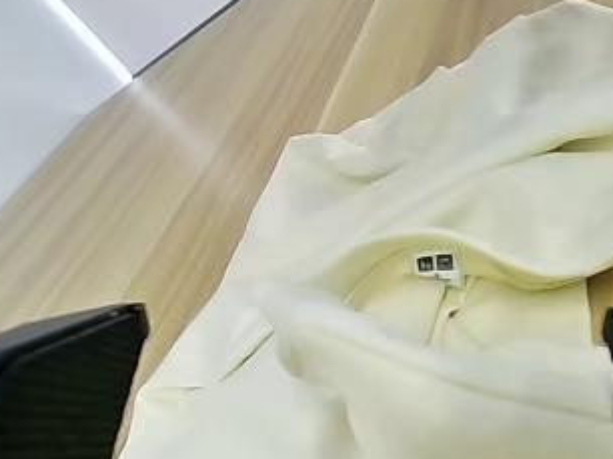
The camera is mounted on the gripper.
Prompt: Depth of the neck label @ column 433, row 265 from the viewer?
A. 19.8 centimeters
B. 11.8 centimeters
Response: A.

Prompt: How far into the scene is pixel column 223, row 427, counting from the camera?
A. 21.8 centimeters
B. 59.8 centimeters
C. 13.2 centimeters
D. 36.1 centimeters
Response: A.

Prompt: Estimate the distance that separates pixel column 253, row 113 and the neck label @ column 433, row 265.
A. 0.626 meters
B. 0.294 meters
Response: B.

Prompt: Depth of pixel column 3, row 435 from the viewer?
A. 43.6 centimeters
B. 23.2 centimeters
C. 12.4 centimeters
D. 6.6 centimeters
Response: D.

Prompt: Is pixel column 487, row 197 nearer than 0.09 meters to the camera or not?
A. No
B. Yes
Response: A.

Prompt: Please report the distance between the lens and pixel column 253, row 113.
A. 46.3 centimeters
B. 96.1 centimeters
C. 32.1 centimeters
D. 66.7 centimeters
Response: A.

